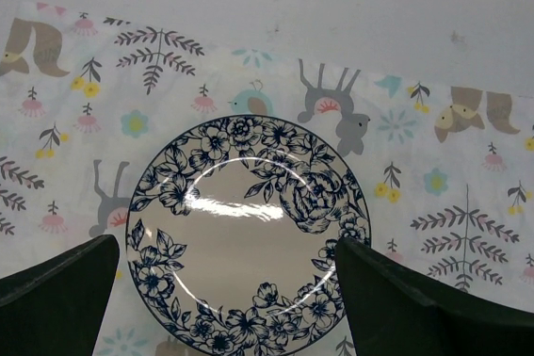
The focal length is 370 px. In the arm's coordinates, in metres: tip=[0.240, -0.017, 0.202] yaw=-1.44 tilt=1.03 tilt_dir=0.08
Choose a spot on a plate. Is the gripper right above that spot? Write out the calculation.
Plate: pixel (249, 243)
Going straight down, the gripper lands at: (217, 250)
Offset right in the image ≈ 0.028 m
Offset up in the image ≈ 0.006 m
Image right, in the arm's axes = (cos(yaw), sin(yaw)) = (cos(-1.44), sin(-1.44)) = (0.130, -0.991)
Image up, in the arm's axes = (-sin(yaw), cos(yaw)) = (0.991, 0.130)
Move = offset right × image right + offset up × image up = 0.028 × (0.130, -0.991) + 0.006 × (0.991, 0.130) = (0.010, -0.027) m
Target = tip + move = (0.240, -0.017) + (0.010, -0.027) = (0.250, -0.044) m
Distance to move = √(0.010² + (-0.027)²) = 0.029 m
Lined up (within 0.02 m)? 0.029 ≥ 0.02, so no
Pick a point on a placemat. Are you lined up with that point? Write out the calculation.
Placemat: pixel (432, 172)
Going straight down, the gripper lands at: (217, 250)
Offset right in the image ≈ 0.210 m
Offset up in the image ≈ 0.076 m
Image right, in the arm's axes = (cos(yaw), sin(yaw)) = (cos(-1.44), sin(-1.44)) = (0.130, -0.991)
Image up, in the arm's axes = (-sin(yaw), cos(yaw)) = (0.991, 0.130)
Move = offset right × image right + offset up × image up = 0.210 × (0.130, -0.991) + 0.076 × (0.991, 0.130) = (0.103, -0.198) m
Target = tip + move = (0.240, -0.017) + (0.103, -0.198) = (0.343, -0.215) m
Distance to move = √(0.103² + (-0.198)²) = 0.223 m
Lined up (within 0.02 m)? 0.223 ≥ 0.02, so no
